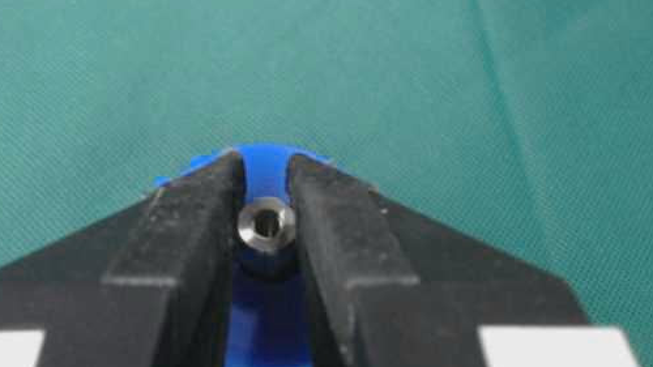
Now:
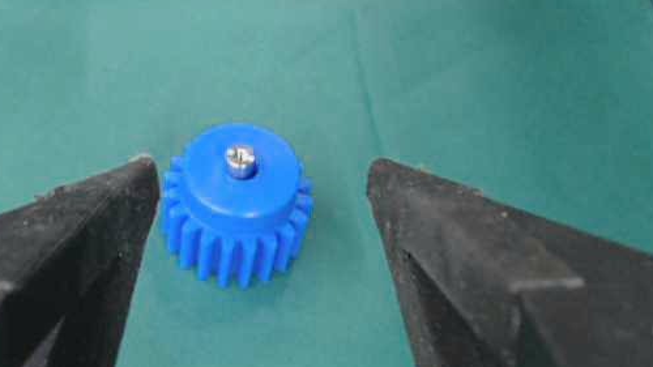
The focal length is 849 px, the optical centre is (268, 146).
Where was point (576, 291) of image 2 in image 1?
on the gripper
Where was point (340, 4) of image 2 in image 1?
out of view
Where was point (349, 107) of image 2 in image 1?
[457, 67]
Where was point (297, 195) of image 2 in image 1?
hidden
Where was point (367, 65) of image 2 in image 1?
out of view
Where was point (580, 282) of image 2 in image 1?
on the gripper
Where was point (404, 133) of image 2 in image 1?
[556, 116]
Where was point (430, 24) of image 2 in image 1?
out of view
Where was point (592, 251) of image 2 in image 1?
on the gripper
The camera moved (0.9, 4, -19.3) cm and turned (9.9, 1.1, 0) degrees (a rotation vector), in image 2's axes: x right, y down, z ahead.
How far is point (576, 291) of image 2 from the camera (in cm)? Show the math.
In image 1: it moves with the camera, so can't triangulate
Depth: about 8.3 cm
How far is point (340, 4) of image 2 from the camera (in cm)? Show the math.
In image 1: out of view, so can't triangulate
Depth: about 49.8 cm
